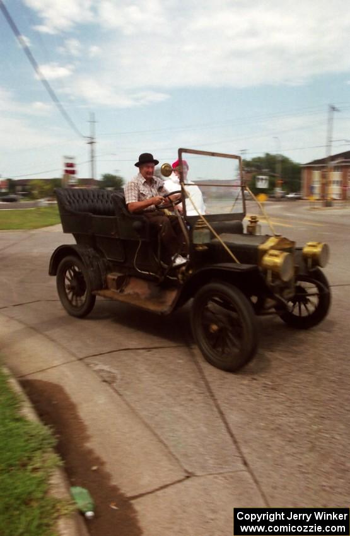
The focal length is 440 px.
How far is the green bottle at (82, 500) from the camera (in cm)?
209.0
